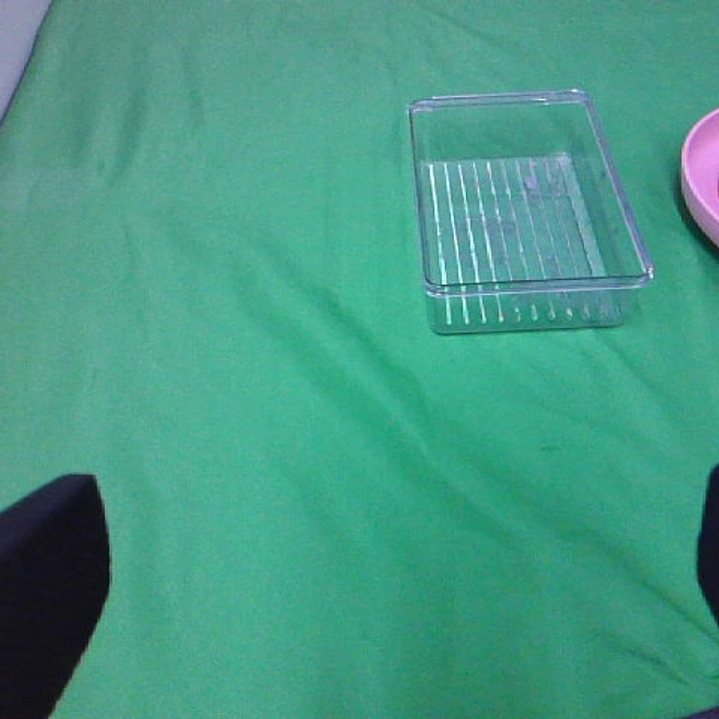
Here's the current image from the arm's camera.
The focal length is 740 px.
### How far ahead along the tool axis is the green cloth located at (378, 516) from the TCP (cm)? No need to be exact. Just the number.
22

